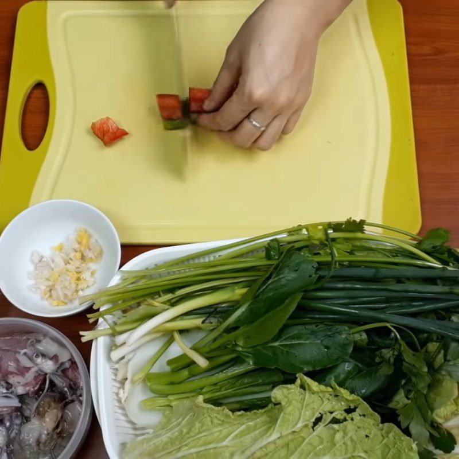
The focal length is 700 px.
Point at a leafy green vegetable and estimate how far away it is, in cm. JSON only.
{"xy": [301, 349], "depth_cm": 65.4}
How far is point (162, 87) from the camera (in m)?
0.865
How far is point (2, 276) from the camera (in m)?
0.761
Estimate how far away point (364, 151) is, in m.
0.843
